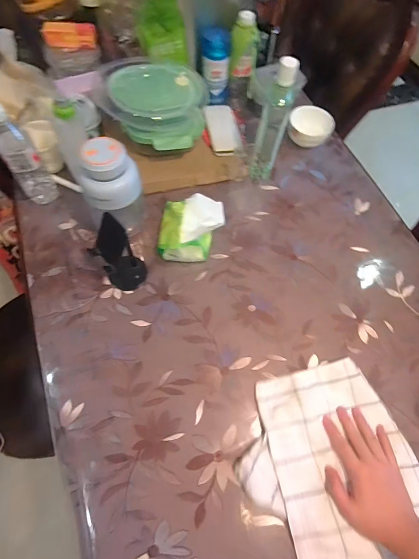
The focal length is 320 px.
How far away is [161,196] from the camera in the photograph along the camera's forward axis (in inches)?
31.11

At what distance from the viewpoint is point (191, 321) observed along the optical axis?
2.096 ft

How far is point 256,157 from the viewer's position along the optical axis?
73.9 centimetres

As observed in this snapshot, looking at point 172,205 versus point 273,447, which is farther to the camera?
point 172,205

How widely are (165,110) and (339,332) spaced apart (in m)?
0.591

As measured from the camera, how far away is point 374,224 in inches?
29.74

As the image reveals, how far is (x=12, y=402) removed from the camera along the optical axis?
88.1 cm

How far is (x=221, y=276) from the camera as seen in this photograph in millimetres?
689

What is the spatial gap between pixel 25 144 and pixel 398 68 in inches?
35.86

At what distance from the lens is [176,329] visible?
63.1cm

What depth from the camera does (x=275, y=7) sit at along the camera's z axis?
1.227 meters

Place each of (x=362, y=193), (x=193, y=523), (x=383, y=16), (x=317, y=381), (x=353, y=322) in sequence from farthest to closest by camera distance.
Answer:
(x=383, y=16), (x=362, y=193), (x=353, y=322), (x=317, y=381), (x=193, y=523)

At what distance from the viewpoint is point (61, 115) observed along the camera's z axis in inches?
23.59

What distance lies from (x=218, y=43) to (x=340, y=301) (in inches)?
26.42

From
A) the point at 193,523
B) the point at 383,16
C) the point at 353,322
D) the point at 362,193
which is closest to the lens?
the point at 193,523

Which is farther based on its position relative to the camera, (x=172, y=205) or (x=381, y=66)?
(x=381, y=66)

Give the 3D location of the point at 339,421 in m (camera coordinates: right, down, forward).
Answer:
(0.227, 0.247, 0.557)

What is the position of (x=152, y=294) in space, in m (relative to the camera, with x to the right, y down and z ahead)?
(-0.118, 0.031, 0.661)

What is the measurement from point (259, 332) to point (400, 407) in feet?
0.939

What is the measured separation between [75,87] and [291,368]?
0.760 m

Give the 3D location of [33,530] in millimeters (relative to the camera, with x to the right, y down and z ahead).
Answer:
(-740, 1058, 1348)

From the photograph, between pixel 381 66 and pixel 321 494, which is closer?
pixel 321 494

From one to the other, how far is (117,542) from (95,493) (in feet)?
0.248
